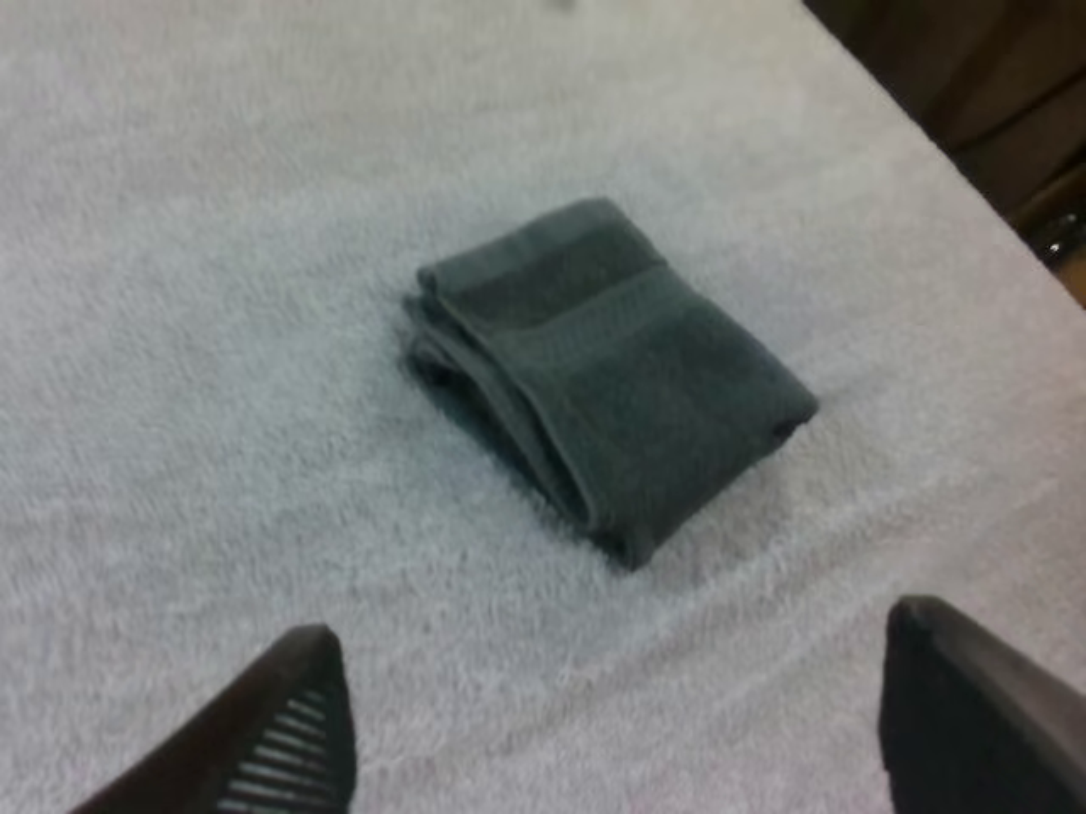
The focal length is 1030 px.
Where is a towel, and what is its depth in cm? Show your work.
Position in the image: (570, 348)
Opposite edges: (472, 251), (720, 487)
Apparent size = √((720 - 472)² + (487 - 251)²) = 342 px
Real size ≈ 15.0 cm
Depth = focal length × real size / apparent size = 1030 × 15.0 / 342 = 45.2 cm
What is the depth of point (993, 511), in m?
0.494
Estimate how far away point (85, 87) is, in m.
0.447
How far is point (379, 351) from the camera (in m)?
0.419
